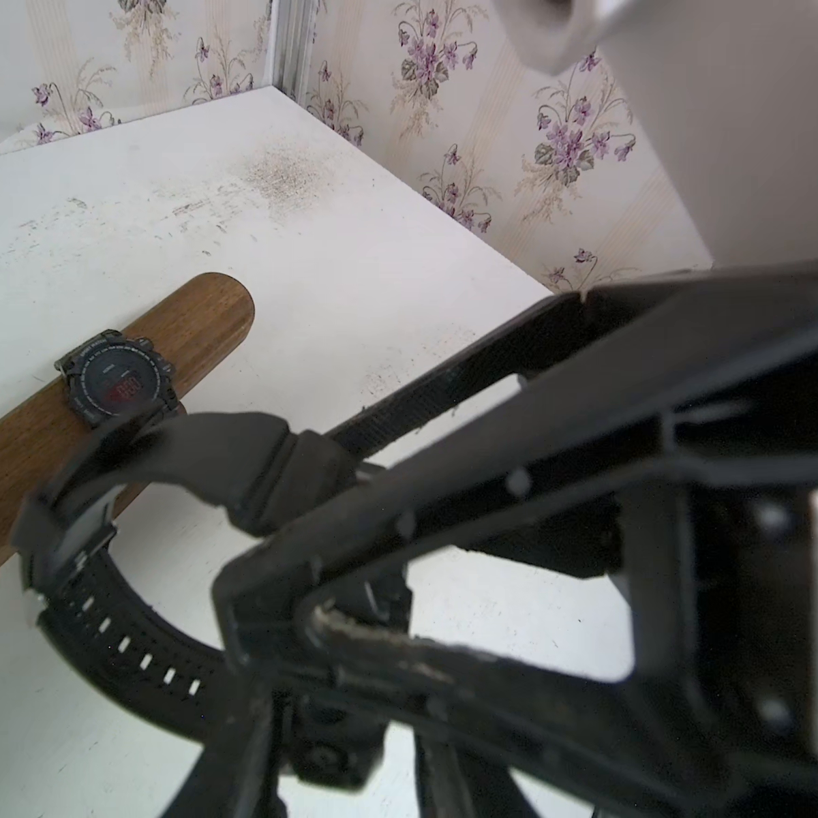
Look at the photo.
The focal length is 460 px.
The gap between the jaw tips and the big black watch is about two hundred nine millimetres.
